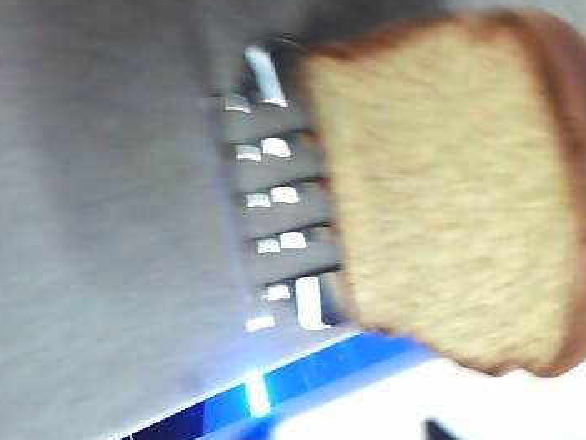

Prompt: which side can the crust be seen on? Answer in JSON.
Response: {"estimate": "right"}

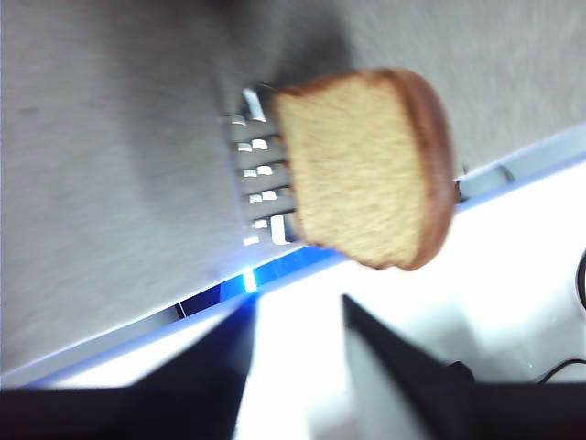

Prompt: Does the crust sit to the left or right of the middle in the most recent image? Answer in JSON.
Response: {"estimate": "right"}

